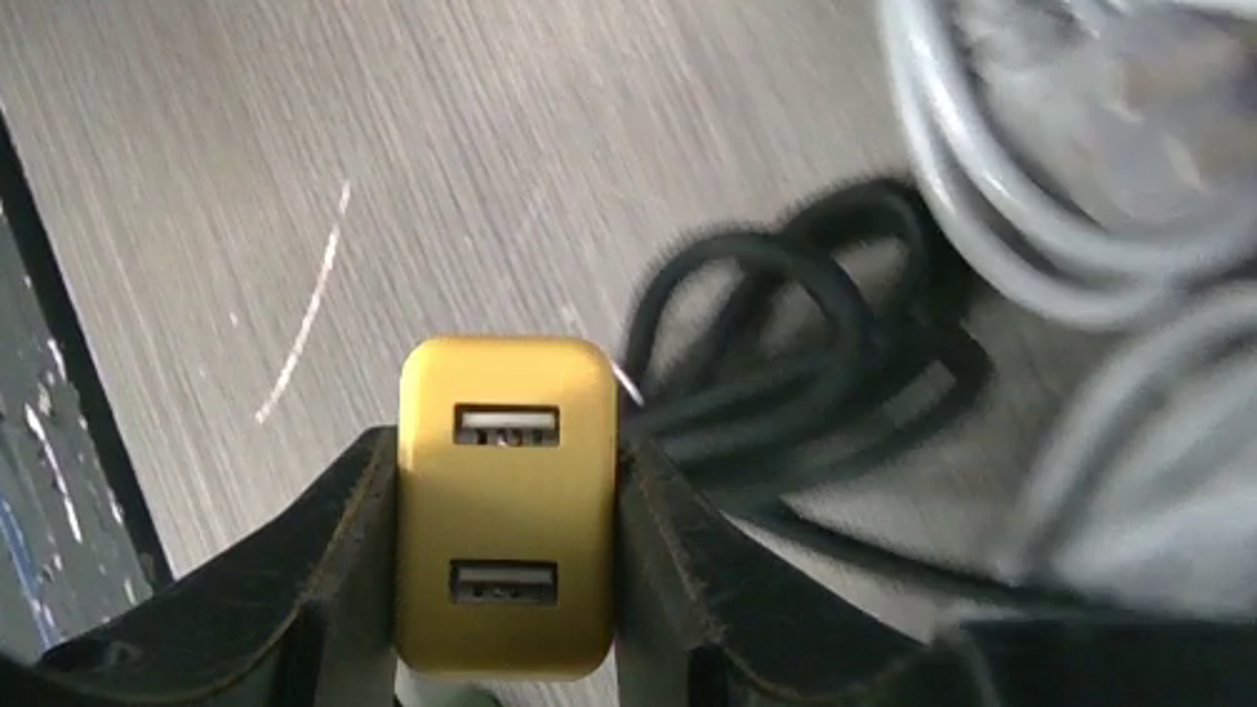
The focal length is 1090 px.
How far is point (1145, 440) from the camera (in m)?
0.177
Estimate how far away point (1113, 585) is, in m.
0.172
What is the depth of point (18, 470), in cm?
38.6
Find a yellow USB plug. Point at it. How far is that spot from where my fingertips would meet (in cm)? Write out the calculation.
Where the fingertips would meet: pixel (504, 454), depth ≈ 14.9 cm
Yellow USB plug: pixel (506, 398), depth ≈ 12.4 cm
Ahead = object depth - fingertip depth = 12.4 - 14.9 = -2.5 cm
Right of the fingertips ≈ 0.1 cm
Down from the fingertips ≈ -0.9 cm
Straight-line distance = sqrt(ahead^2 + right^2 + down^2) = sqrt((-2.5)^2 + 0.1^2 + (-0.9)^2) = 2.7 cm
